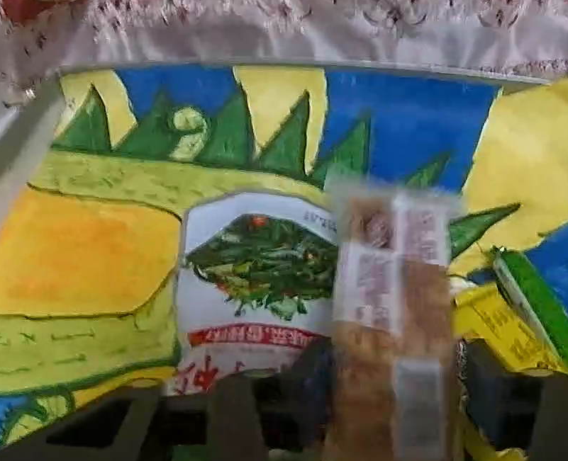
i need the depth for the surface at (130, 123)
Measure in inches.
It's 12.0 inches away.

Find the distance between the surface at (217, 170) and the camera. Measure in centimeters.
Somewhere near 28.0 centimeters.

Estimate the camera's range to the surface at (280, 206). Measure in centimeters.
Close to 23.1 centimeters.

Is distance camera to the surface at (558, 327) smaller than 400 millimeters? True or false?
True.

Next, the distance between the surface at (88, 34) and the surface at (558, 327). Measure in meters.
The distance is about 0.340 meters.

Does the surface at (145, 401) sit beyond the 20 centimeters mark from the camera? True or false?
False.

